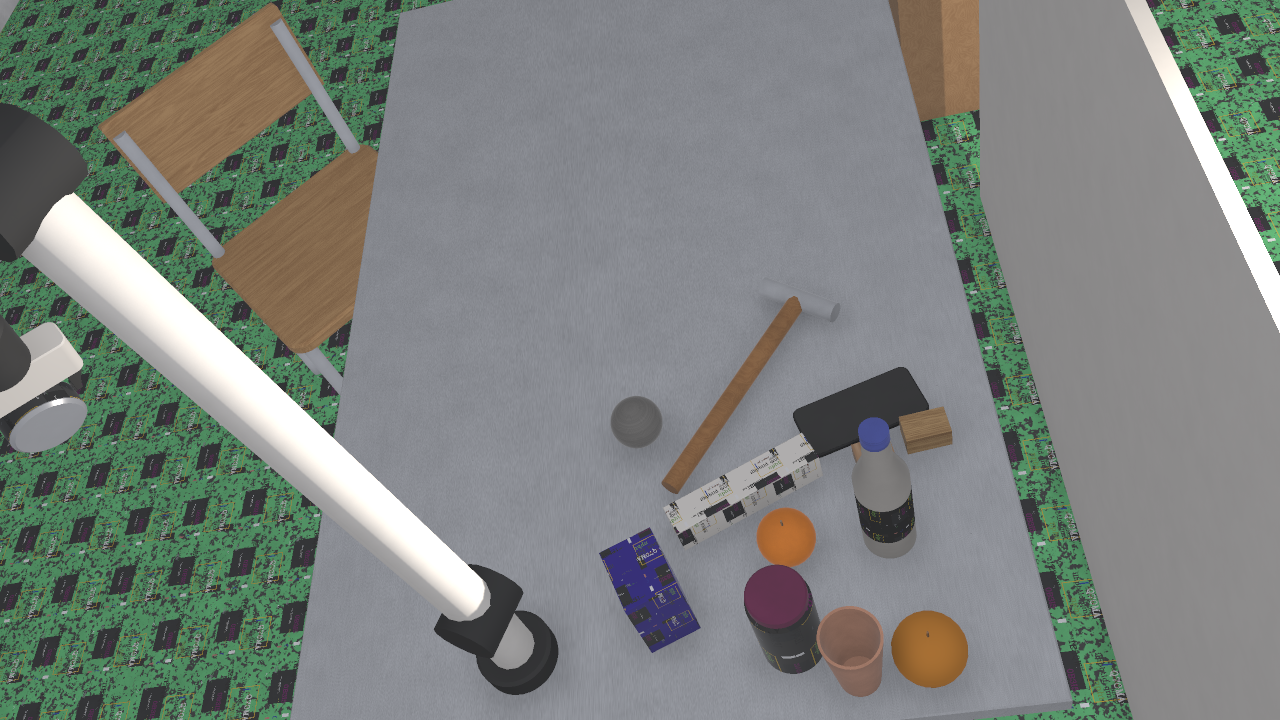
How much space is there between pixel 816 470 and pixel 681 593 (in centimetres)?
24.4

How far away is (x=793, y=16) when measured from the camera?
1832 mm

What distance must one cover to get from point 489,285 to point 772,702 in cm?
75.8

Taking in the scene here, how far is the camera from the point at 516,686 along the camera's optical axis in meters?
1.25

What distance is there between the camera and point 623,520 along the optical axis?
136.7 centimetres

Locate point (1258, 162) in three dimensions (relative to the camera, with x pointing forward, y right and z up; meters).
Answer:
(2.456, 1.368, 0.437)

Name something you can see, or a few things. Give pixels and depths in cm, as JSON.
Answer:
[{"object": "cup", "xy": [852, 647], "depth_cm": 118.0}, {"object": "jar", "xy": [783, 618], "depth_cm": 109.5}]

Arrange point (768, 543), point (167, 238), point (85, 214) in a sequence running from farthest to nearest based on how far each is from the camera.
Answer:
point (167, 238) → point (768, 543) → point (85, 214)

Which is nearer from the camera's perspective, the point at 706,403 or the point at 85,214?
the point at 85,214

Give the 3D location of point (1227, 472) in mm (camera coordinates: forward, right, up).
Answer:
(1161, 614, -118)

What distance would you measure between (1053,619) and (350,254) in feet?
5.10

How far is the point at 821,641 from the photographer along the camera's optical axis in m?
1.11

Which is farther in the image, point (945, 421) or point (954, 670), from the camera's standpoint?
point (945, 421)

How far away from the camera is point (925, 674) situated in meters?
1.12

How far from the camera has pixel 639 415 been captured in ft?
4.51

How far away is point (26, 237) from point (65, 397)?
1.887ft

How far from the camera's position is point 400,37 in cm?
207.6

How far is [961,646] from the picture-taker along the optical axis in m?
1.12
